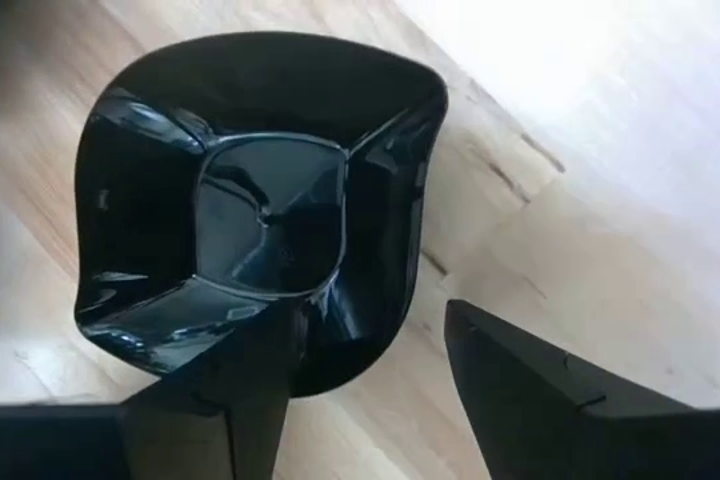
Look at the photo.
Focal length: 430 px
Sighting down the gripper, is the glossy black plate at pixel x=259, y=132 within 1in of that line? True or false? false
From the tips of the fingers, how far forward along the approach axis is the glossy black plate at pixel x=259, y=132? about 1.6cm
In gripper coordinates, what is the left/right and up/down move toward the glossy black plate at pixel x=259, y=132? 2.8cm left and 4.3cm up
